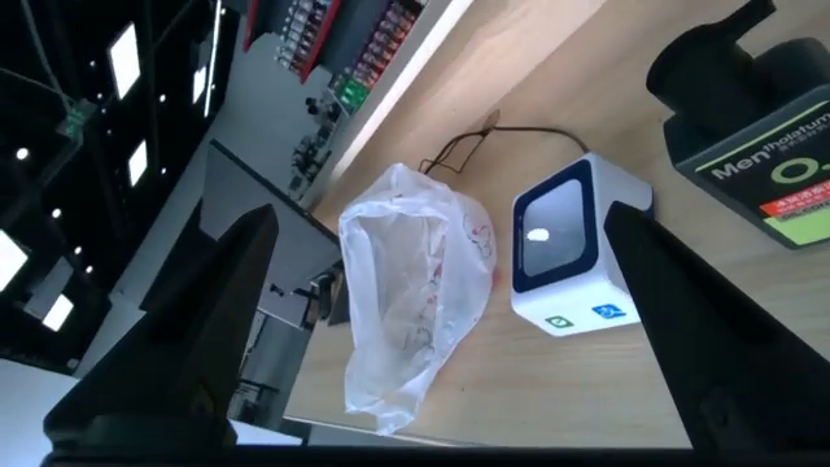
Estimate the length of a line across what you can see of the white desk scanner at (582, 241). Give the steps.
Actual size ≈ 13.3 cm
Endpoints: (580, 332), (585, 155)
Apparent size = √((585 - 580)² + (332 - 155)²) = 177 px
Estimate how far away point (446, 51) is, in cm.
62.6
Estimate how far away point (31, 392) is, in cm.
235.4
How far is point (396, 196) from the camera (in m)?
0.588
